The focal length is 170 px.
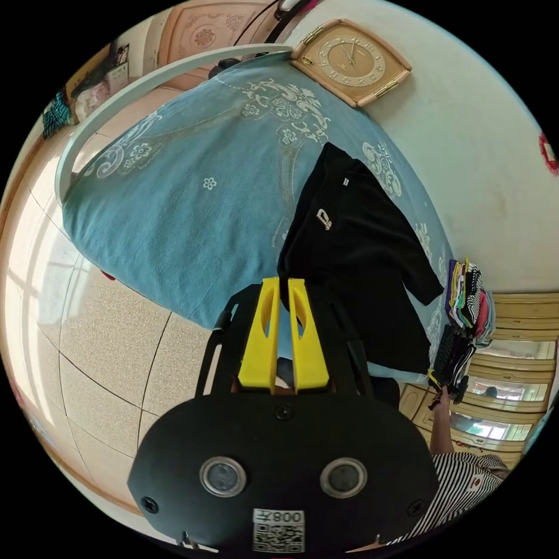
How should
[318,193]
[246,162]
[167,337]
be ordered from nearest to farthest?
[246,162] < [318,193] < [167,337]

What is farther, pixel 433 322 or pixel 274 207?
pixel 433 322

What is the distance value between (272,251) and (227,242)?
0.217 ft

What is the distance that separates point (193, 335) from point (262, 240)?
1.800ft

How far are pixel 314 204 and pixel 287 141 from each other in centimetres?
14.5

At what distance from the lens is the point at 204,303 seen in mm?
203

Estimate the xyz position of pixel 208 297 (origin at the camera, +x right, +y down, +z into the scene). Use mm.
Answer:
(-91, 22, 205)

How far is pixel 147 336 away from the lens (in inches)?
20.32

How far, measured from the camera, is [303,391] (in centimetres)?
5.9

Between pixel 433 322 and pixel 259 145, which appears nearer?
pixel 259 145

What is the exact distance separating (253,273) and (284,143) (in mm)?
258

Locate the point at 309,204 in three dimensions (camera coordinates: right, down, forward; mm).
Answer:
(52, -128, 271)

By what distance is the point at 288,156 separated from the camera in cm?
26.4

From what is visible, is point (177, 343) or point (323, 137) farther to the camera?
point (177, 343)

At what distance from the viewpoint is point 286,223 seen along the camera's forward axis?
0.255m

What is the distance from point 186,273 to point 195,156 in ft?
0.573

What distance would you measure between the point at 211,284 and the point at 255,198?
14.1cm

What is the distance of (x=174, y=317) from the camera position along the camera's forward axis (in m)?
0.570

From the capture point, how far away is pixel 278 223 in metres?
0.250

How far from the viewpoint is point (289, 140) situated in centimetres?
26.6

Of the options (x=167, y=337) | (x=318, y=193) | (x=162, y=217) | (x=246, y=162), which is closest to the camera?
(x=162, y=217)

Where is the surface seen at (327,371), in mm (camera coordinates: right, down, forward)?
(20, 39, 63)

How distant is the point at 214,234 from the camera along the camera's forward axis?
0.209 meters
